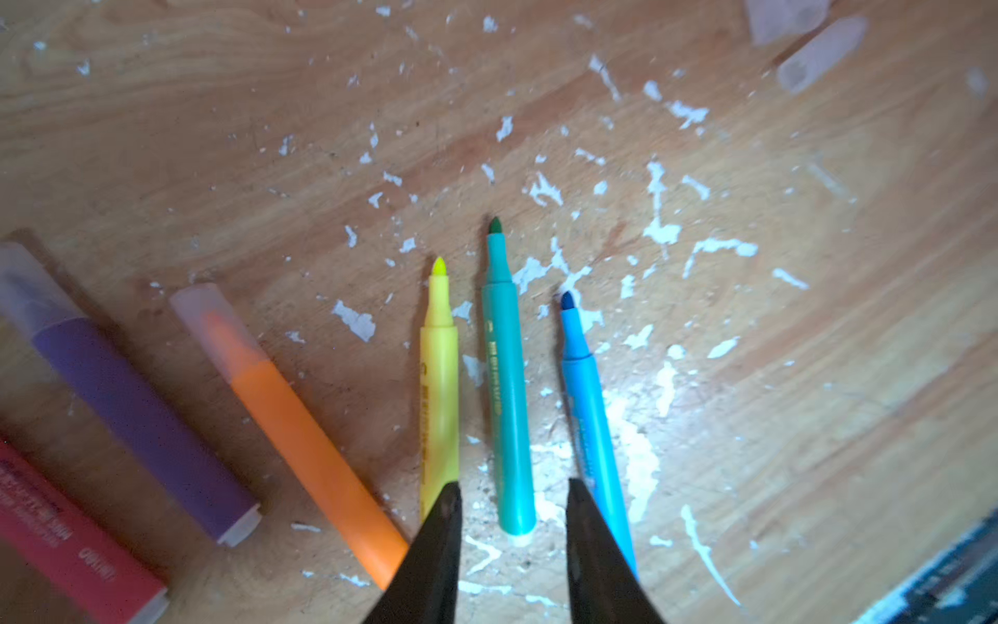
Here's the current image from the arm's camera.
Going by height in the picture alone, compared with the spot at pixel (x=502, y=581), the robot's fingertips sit higher.
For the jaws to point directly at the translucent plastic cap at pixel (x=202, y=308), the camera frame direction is up.
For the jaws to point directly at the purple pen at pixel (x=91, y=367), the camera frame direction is up.
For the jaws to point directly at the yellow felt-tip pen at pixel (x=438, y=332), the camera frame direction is up.
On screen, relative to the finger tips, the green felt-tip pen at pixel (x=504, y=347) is higher.
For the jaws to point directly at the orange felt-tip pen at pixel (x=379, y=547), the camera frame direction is down.
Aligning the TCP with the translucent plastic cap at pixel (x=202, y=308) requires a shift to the left.
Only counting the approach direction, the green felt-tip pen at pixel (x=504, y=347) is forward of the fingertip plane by 5.6 cm.
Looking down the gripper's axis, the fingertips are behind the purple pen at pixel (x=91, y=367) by 3.9 cm.
